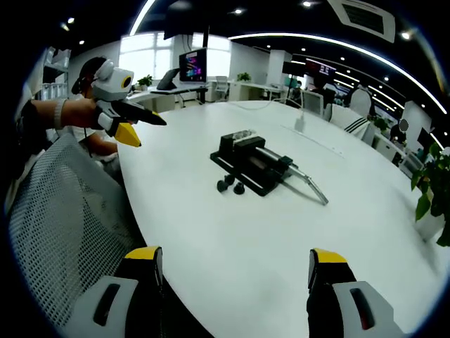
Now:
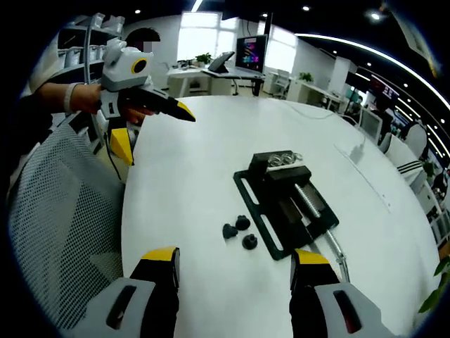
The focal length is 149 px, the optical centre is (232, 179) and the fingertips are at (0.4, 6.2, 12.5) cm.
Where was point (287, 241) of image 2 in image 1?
[264, 182]
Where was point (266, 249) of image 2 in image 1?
[252, 191]
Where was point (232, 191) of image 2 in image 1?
[212, 166]
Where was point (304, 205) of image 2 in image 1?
[267, 157]
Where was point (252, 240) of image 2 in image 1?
[240, 186]
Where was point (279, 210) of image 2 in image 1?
[251, 164]
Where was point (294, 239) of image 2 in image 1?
[269, 180]
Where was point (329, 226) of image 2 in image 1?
[288, 163]
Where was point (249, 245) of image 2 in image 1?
[240, 190]
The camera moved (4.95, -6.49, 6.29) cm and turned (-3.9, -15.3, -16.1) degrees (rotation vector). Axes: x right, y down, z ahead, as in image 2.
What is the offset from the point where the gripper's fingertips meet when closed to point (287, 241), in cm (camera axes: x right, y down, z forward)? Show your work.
In image 1: (264, 182)
Lens distortion: too large to triangulate
Depth by eye ≈ 16.8 cm
Right of the camera ≈ 6.9 cm
Down from the camera ≈ 7.8 cm
From the fingertips = (right, down, depth) - fingertips = (6.9, 7.8, 16.8) - (0.4, 6.2, 12.5) = (6.5, 1.6, 4.3) cm
If I closed now, would that point be between the fingertips? no
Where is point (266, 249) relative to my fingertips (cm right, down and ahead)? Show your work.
In image 1: (252, 191)
Lens distortion: too large to triangulate
Depth by eye ≈ 16.7 cm
Right of the camera ≈ 4.1 cm
Down from the camera ≈ 8.7 cm
From the fingertips = (right, down, depth) - fingertips = (4.1, 8.7, 16.7) - (0.4, 6.2, 12.5) = (3.7, 2.5, 4.2) cm
If I closed now, would that point be between the fingertips? no
